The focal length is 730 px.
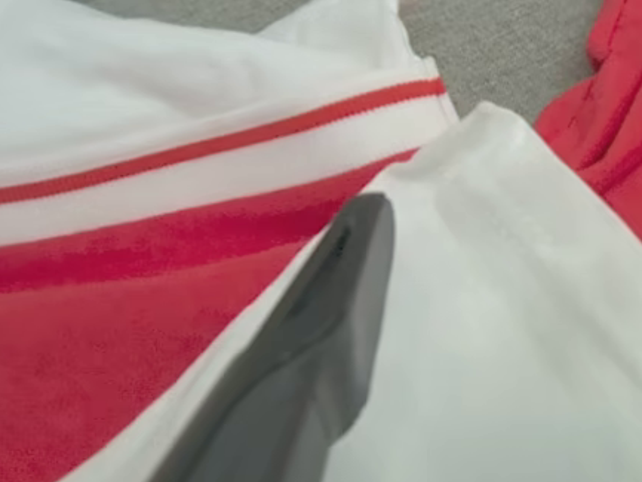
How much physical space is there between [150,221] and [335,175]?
0.037m

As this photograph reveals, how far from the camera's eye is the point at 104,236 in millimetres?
167

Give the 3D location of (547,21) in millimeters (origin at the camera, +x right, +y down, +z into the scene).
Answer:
(67, -66, 214)

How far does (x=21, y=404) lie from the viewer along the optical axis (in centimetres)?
16.4

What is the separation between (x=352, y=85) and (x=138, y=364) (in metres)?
0.067

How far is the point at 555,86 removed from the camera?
0.199 m

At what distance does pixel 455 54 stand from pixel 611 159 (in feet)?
0.229

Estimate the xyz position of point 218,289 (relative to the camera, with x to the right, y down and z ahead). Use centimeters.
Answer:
(-1.9, 0.9, 15.9)

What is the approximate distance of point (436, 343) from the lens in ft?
0.450

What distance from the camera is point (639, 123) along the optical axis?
15.8cm

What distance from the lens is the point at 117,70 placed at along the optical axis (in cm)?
17.4

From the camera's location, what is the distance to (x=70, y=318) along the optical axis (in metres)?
0.164

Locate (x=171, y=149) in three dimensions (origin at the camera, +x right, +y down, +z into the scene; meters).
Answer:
(-0.030, -0.019, 0.167)

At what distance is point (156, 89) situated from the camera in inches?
6.74

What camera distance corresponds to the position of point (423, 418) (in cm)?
13.5
